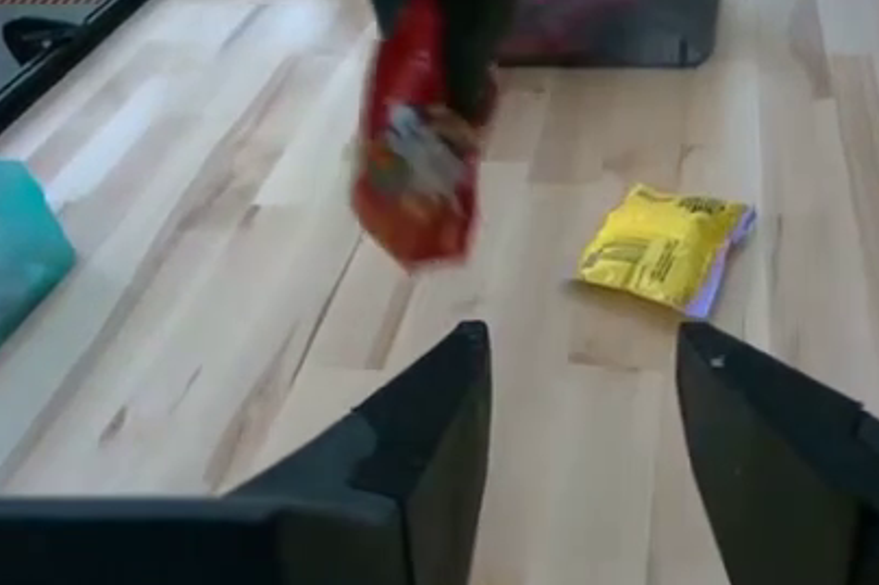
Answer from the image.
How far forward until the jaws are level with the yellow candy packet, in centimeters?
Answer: 22.0 centimeters from the fingertips.
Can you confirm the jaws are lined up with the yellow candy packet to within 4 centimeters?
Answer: no
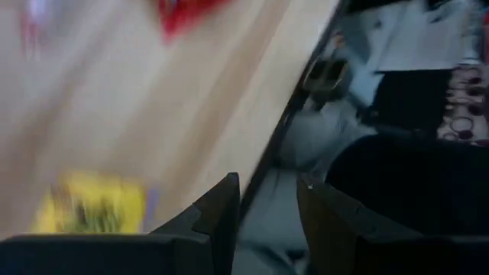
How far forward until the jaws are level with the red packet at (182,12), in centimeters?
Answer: 11.0 centimeters from the fingertips.
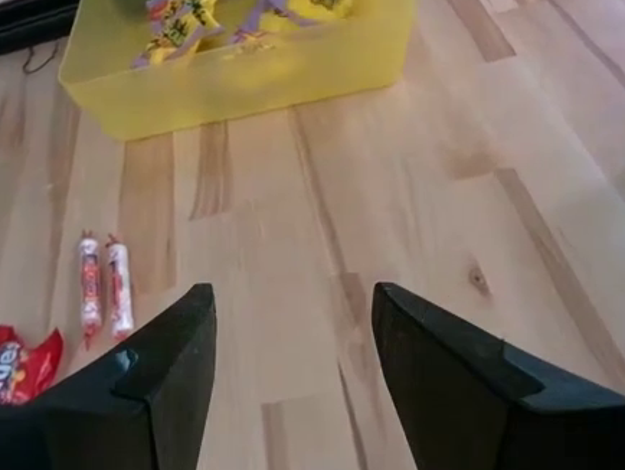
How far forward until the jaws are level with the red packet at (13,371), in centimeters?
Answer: 12.5 centimeters from the fingertips.
